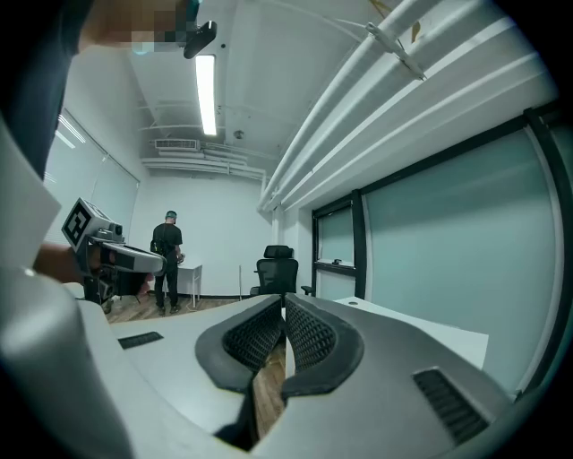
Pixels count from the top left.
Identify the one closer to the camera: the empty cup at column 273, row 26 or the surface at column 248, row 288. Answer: I can't find the empty cup in this picture.
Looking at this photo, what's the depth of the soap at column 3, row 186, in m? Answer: The camera can't see the soap from here.
the surface at column 363, row 272 or the surface at column 175, row 157 nearer to camera Answer: The nearer one is the surface at column 363, row 272.
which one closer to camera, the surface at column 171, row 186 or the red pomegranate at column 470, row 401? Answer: No red pomegranate in view, so I can't say.
Say the depth of the person at column 170, row 259. Measure in m. Answer: Looks like 1.65m.
Say how far the surface at column 273, row 103 is from the surface at column 238, row 236. Measure in m. Answer: roughly 2.64m
